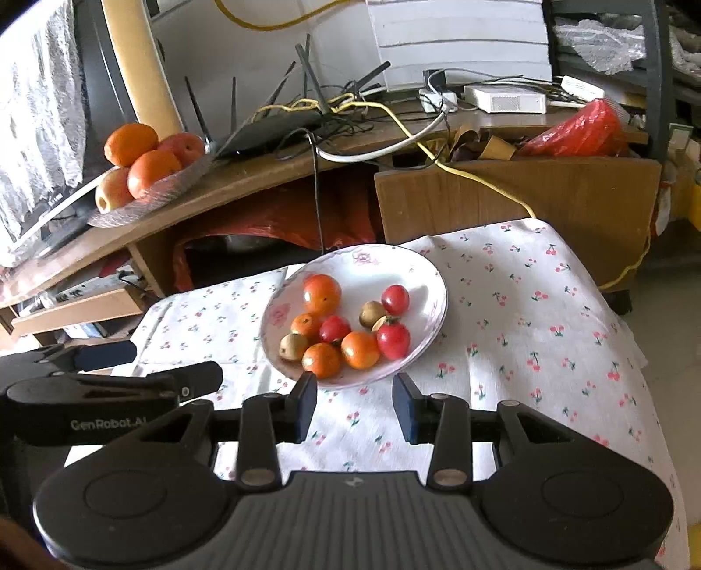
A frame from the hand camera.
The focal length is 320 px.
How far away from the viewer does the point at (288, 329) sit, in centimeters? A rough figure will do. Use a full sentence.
In camera coordinates, the point at (288, 329) has a depth of 34 centimeters.
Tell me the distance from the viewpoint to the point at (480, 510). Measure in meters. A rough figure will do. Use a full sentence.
The point at (480, 510) sits 0.05 meters from the camera.
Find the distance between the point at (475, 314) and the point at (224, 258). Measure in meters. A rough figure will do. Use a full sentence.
The point at (475, 314) and the point at (224, 258) are 0.45 meters apart.
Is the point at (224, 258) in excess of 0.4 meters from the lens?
yep
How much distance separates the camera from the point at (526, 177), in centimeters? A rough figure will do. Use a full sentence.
Seen from the camera, the point at (526, 177) lies at a depth of 34 centimeters.
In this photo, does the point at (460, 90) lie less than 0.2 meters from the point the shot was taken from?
nope
